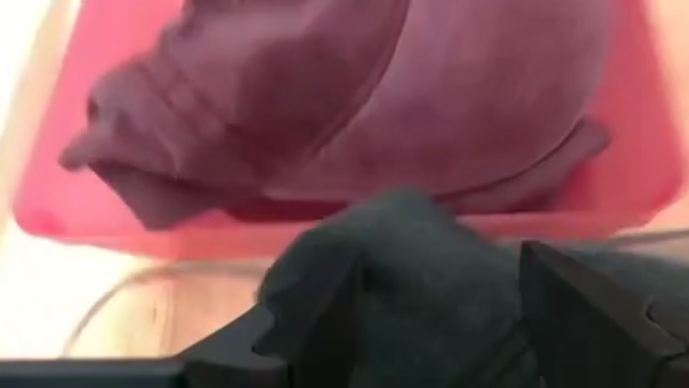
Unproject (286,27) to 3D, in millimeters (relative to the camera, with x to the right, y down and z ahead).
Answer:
(-21, -62, 184)

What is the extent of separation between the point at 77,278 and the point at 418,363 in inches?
9.70

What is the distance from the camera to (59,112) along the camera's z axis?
9.06 inches

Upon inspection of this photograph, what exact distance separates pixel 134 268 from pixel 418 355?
220 mm

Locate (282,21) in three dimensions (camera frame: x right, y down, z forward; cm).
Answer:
(-2.3, -6.5, 18.6)

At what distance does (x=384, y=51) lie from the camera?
0.186 m

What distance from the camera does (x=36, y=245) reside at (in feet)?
1.000

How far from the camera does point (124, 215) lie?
0.714 ft

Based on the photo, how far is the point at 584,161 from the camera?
179mm

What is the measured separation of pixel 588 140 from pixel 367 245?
11.8 centimetres

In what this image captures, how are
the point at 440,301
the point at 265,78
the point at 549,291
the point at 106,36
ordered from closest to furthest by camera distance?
the point at 549,291
the point at 440,301
the point at 265,78
the point at 106,36

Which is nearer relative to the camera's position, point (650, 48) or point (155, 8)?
point (650, 48)

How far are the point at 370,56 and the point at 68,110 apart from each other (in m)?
0.142

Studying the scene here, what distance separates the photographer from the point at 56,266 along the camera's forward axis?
0.296 m

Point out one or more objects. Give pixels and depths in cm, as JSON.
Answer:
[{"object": "dark cloth", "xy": [426, 306], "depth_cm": 10.6}]

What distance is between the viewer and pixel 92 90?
195mm

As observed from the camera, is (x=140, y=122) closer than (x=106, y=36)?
Yes

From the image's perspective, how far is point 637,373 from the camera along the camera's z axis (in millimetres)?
60
